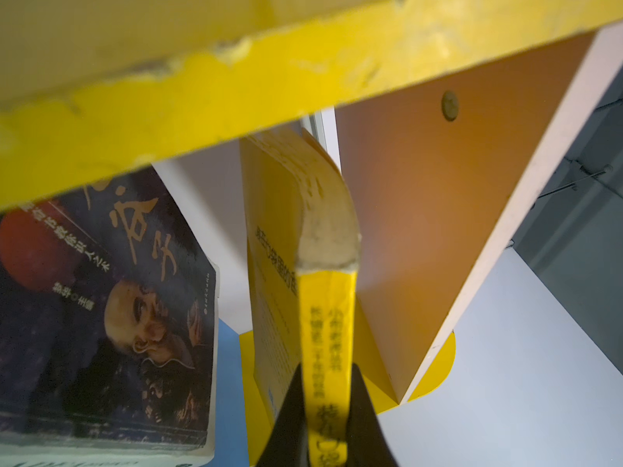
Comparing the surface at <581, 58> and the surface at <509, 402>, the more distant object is the surface at <509, 402>.
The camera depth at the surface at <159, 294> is nineteen centimetres.
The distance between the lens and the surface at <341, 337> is six centimetres.
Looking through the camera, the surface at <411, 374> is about twenty-seven centimetres away.
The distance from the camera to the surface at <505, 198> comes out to eight centimetres.
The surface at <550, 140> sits six centimetres from the camera.
